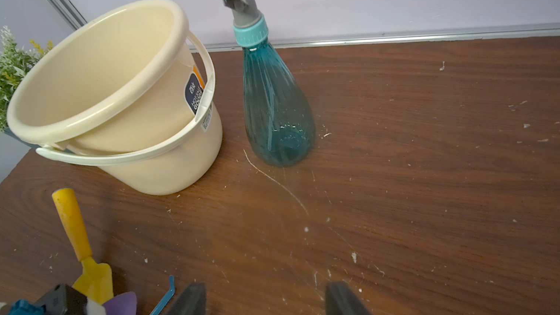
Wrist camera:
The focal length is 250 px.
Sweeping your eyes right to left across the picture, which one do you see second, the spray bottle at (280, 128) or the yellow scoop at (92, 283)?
the yellow scoop
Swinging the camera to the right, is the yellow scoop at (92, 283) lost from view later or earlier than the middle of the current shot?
earlier
